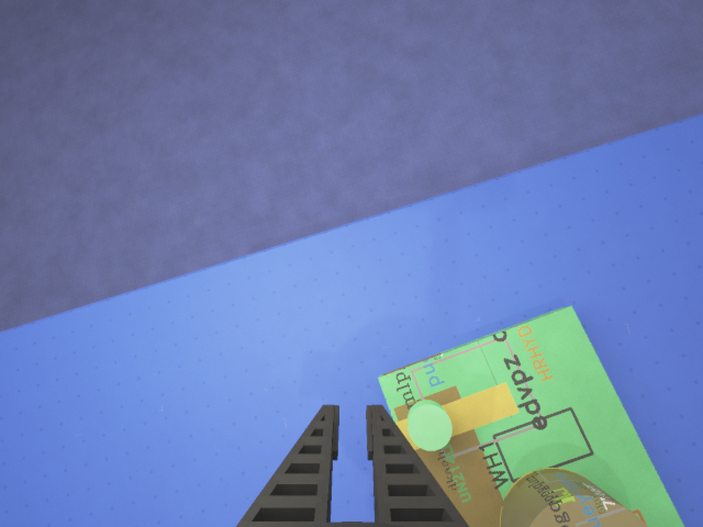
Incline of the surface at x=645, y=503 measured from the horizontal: 0 degrees
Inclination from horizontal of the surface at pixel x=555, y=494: 90 degrees
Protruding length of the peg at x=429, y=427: 14 mm
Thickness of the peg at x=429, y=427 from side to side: 20 mm
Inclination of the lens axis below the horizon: 76 degrees
